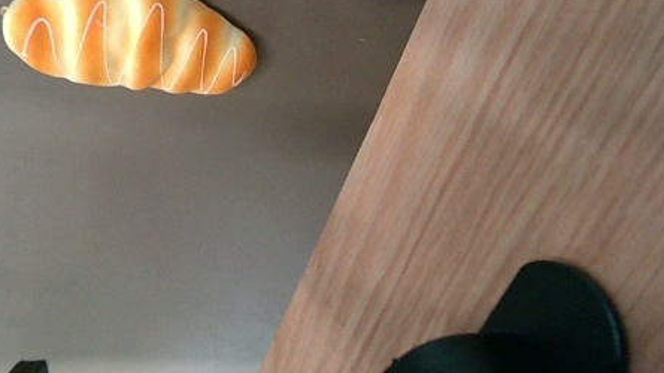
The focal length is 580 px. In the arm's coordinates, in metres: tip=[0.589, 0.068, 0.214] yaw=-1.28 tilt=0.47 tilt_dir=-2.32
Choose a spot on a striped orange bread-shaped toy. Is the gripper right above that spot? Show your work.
Striped orange bread-shaped toy: pixel (132, 32)
Spot straight below the gripper: (150, 78)
Error right in the picture ≈ -0.007 m
Error up in the picture ≈ 0.027 m
Picture right, in the arm's axes = (cos(yaw), sin(yaw)) = (cos(-1.28), sin(-1.28)) = (0.287, -0.958)
Picture up, in the arm's axes = (-sin(yaw), cos(yaw)) = (0.958, 0.287)
Move = error right × picture right + error up × picture up = -0.007 × (0.287, -0.958) + 0.027 × (0.958, 0.287) = (0.024, 0.014) m
New position = tip + move = (0.589, 0.068) + (0.024, 0.014) = (0.613, 0.082) m
Distance to move = √(0.024² + 0.014²) = 0.028 m
Lined up (within 0.02 m)? 0.028 ≥ 0.02, so no
